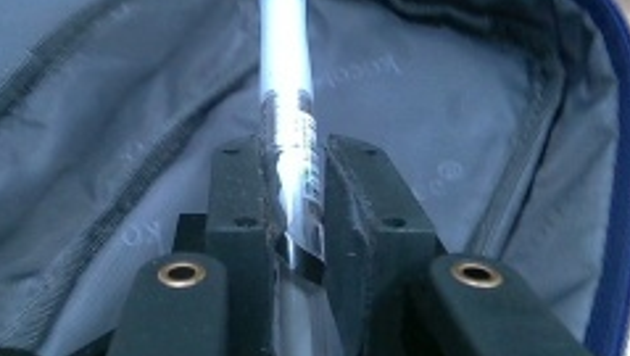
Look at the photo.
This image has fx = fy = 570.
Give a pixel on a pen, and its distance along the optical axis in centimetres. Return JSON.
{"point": [286, 85], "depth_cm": 11.7}
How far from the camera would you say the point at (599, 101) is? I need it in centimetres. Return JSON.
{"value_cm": 15.1}
